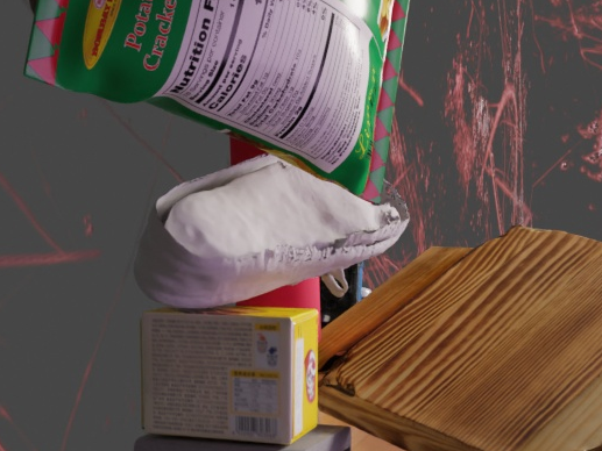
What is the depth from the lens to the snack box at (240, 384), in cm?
70.6
